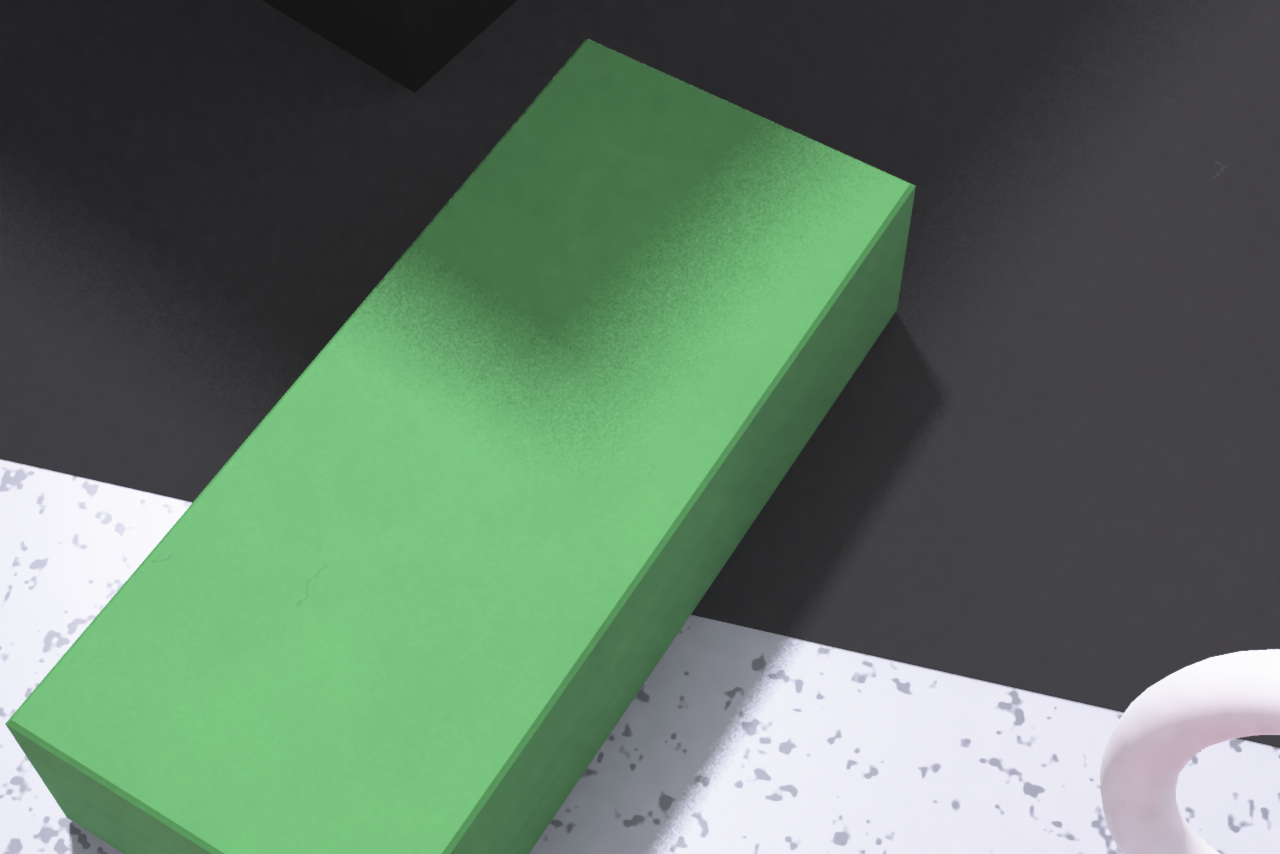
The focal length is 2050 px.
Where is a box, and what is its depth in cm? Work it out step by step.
Location: (484, 491)
Endpoints: (318, 354), (666, 650)
Size in the image = sqrt((666 - 318)**2 + (650 - 354)**2) = 457 px
Actual size ~ 7.4 cm
Distance = focal length * actual size / size in the image = 2050 * 7.4 / 457 = 33.2 cm
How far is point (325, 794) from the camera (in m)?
0.288
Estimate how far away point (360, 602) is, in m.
0.304
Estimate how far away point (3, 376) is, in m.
0.372
